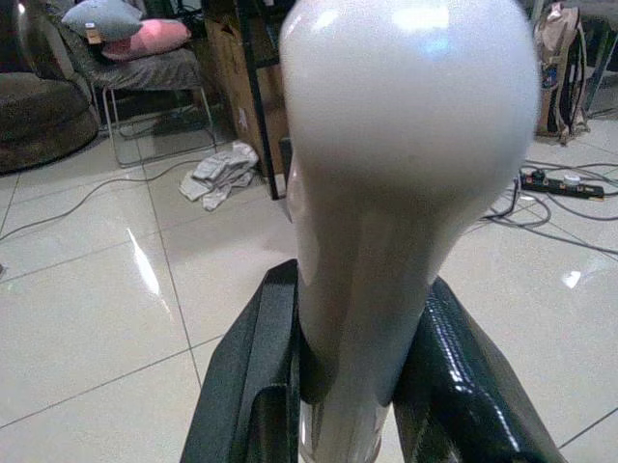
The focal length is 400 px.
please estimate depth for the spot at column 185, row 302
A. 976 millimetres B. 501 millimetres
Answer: A
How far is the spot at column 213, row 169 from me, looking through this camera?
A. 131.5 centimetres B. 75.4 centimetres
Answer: A
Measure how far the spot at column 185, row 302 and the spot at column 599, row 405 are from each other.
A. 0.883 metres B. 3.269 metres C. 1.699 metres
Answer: A
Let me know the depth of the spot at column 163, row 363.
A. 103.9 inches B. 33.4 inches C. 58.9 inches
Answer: B
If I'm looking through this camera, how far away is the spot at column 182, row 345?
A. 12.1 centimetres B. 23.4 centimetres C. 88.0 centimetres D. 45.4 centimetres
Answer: C
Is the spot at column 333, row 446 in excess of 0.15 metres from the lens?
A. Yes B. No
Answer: B
